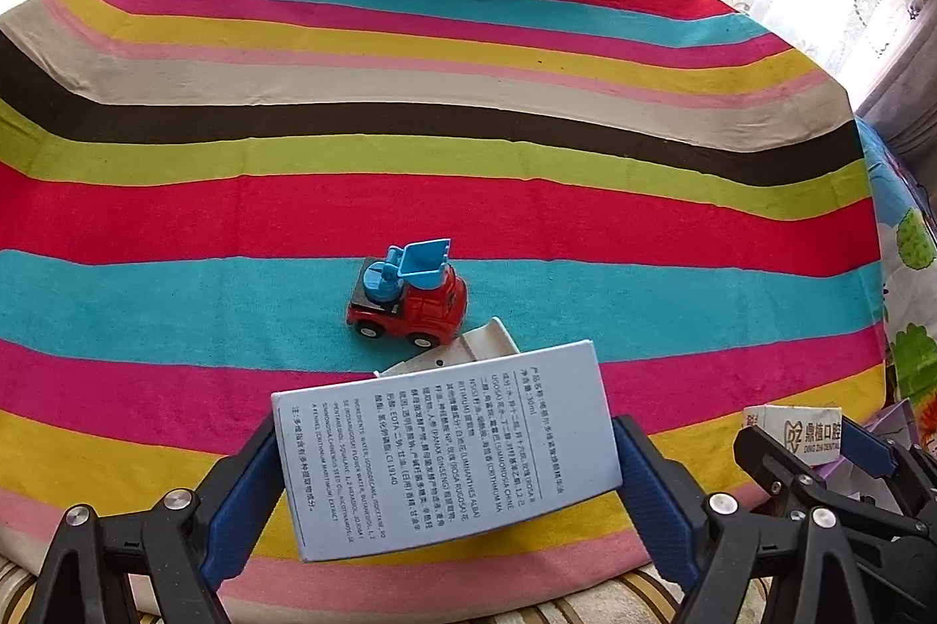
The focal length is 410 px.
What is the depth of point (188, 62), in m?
0.272
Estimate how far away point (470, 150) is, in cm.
27.8
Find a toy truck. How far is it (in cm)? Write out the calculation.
Pixel: (410, 293)
Opposite edges: (358, 278), (467, 299)
Size in pixels = √((467 - 358)² + (299 - 278)²) = 111 px
Actual size ≈ 5.1 cm
Distance from the camera = focal length × actual size / size in pixels = 410 × 5.1 / 111 = 18.8 cm
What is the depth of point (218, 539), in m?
0.062
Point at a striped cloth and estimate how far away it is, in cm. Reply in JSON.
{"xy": [182, 144], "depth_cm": 24.5}
